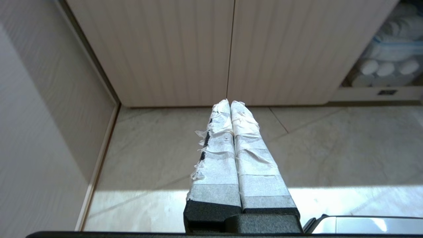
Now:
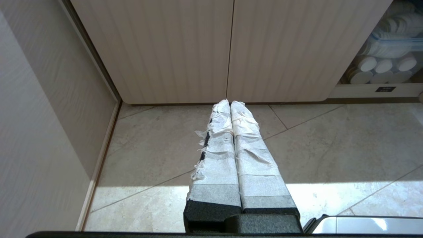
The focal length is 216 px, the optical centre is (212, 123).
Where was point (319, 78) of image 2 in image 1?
[320, 81]
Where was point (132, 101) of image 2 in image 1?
[131, 104]
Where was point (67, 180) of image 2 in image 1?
[64, 185]
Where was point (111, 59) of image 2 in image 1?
[109, 61]
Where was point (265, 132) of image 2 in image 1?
[266, 135]
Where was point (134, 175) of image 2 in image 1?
[133, 179]
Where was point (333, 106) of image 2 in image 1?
[334, 109]
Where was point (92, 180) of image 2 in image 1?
[90, 184]
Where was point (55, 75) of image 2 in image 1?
[52, 79]
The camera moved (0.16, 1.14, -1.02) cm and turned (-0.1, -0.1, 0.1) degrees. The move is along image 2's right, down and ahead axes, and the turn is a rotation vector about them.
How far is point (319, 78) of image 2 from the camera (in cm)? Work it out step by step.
Same point in image 1: (320, 81)
Lens distortion: small
With the camera's turn undone = (320, 81) rotated by (0.1, 0.1, -0.1) degrees = (320, 80)
Disparity in y = 80 - 78 = 2 px, too small to triangulate
Depth by eye ~ 81.0 cm
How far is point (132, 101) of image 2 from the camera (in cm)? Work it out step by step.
Same point in image 1: (131, 104)
Lens distortion: small
With the camera's turn undone = (131, 104) rotated by (0.1, 0.1, -0.1) degrees = (131, 104)
Disparity in y = 104 - 101 = 3 px, too small to triangulate
Depth by eye ~ 90.5 cm
